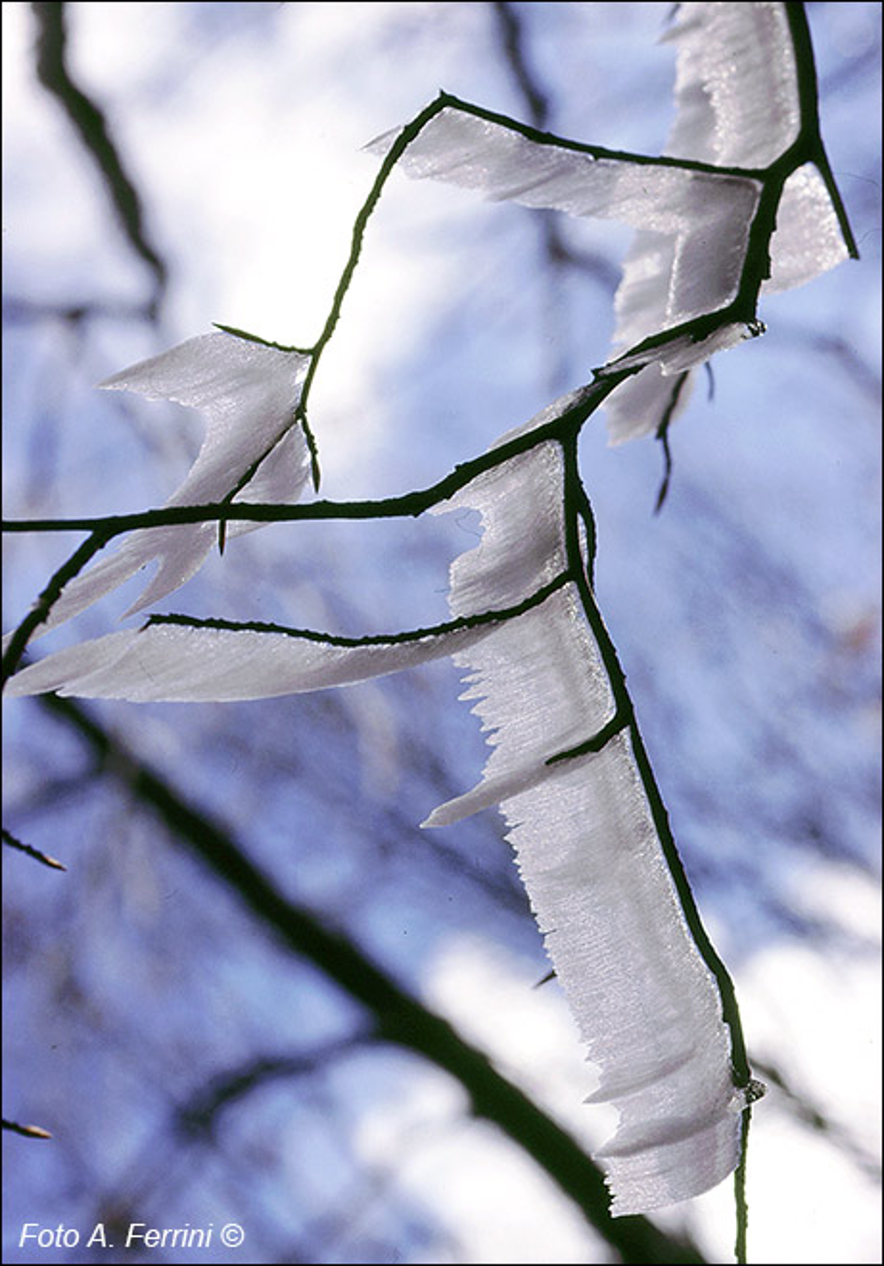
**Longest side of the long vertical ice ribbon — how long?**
approx. 5.9 inches

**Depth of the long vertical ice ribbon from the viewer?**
approx. 12.3 inches

